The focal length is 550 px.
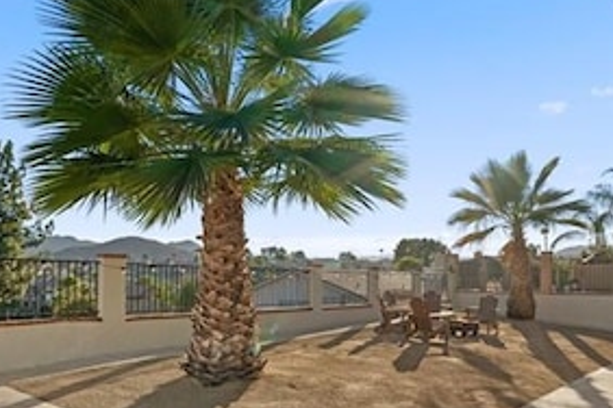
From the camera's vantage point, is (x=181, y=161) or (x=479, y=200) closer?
(x=181, y=161)

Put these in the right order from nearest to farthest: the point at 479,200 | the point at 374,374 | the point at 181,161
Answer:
the point at 181,161 → the point at 374,374 → the point at 479,200

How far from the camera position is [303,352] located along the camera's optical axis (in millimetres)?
9933

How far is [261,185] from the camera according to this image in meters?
7.78

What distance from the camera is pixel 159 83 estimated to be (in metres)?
6.90

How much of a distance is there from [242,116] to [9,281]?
18.4ft

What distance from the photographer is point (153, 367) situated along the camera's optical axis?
322 inches

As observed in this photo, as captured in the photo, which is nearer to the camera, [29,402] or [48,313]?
[29,402]

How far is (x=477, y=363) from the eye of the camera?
30.6ft

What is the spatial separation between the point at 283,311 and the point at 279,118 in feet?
24.9

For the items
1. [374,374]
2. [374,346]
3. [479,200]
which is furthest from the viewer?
[479,200]

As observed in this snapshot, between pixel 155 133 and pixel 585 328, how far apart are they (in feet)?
47.8

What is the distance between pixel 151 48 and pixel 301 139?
82.0 inches

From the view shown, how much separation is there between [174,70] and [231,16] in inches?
36.0

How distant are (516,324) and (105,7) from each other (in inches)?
562

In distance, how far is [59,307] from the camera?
9841 mm

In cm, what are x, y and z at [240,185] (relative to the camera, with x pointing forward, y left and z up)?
(741, 88, 19)

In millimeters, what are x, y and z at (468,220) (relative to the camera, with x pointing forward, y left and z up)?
(18151, -5373, -647)

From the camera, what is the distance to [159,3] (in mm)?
6130

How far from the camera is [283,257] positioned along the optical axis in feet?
138

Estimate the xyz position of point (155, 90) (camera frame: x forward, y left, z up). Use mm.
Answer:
(7006, 1843, 1336)

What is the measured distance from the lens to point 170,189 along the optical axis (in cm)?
610

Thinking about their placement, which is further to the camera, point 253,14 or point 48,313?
point 48,313
